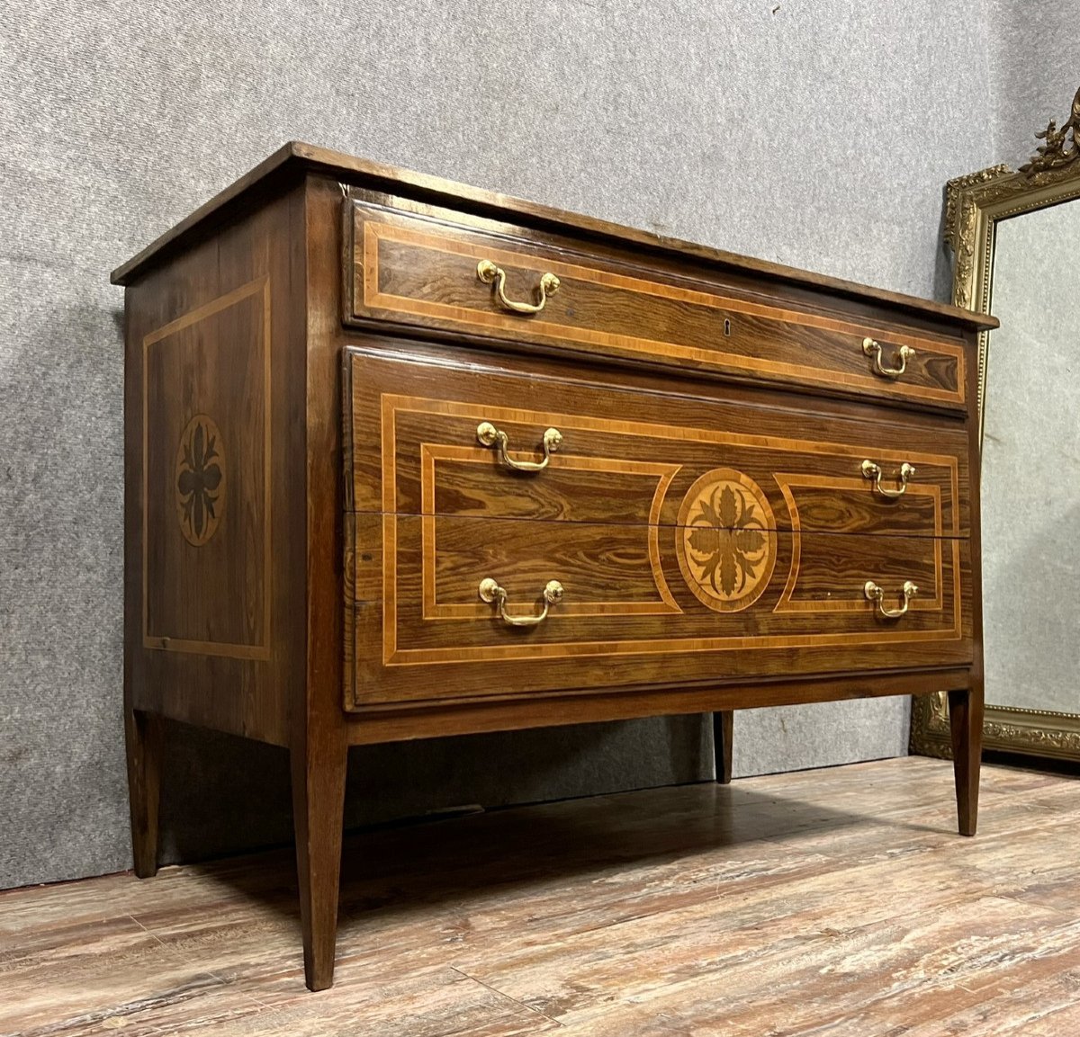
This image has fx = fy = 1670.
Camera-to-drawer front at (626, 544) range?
8 feet
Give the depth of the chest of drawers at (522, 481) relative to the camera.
7 feet
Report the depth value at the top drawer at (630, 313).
8 feet
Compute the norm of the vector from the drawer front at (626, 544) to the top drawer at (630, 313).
1 foot
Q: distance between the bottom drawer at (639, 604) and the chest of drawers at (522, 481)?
1 foot
